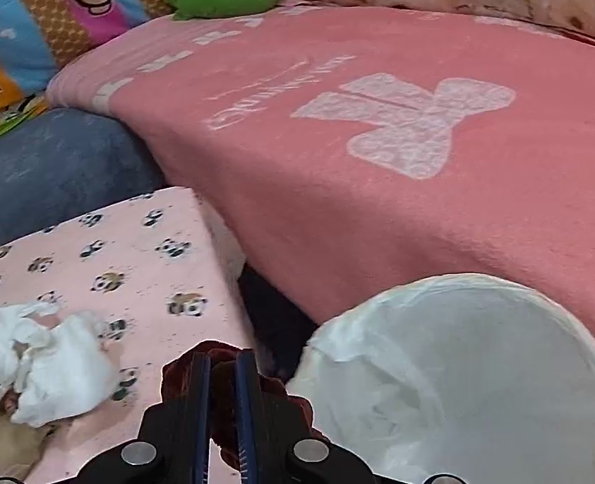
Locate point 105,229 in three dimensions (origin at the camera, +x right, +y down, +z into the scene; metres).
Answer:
(-0.227, -0.016, 0.486)

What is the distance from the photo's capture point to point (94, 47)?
100.6 centimetres

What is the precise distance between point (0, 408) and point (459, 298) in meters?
0.38

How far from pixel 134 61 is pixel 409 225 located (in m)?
0.79

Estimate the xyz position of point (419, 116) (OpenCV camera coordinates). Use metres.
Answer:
(0.148, -0.147, 0.494)

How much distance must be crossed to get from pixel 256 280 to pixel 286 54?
40.8 centimetres

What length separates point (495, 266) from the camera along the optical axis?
0.34 meters

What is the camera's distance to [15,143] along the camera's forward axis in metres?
0.84

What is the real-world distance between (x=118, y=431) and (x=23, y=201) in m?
0.57

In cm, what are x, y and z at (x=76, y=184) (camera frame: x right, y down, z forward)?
(-40.2, -11.0, 72.9)

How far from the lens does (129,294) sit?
39.5cm

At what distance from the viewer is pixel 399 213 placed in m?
0.39

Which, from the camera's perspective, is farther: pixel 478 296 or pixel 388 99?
pixel 388 99

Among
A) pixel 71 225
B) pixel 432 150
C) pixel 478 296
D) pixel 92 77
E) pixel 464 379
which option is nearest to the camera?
pixel 478 296

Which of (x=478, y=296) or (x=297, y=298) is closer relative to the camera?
(x=478, y=296)

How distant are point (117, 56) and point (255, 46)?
1.261ft

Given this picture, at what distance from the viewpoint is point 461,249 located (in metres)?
0.35

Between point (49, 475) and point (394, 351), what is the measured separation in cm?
29.4

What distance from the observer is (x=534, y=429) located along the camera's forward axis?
0.34 metres

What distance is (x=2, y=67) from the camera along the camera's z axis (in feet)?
2.70

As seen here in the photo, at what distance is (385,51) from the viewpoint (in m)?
0.69

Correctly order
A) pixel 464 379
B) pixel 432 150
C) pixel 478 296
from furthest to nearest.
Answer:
pixel 432 150 → pixel 464 379 → pixel 478 296

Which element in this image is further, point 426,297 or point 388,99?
point 388,99
